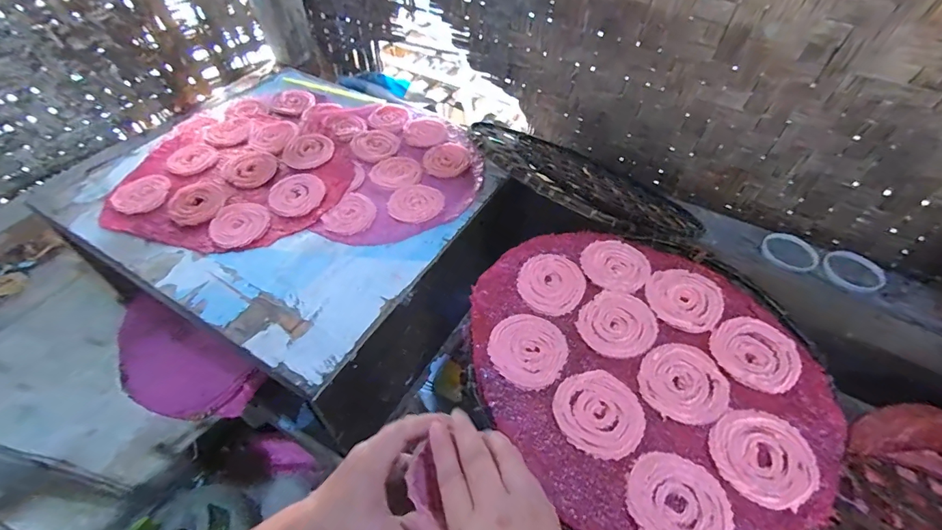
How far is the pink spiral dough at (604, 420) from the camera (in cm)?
41.0
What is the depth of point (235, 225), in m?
0.611
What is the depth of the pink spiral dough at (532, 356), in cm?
45.4
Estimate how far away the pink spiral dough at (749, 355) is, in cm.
44.3
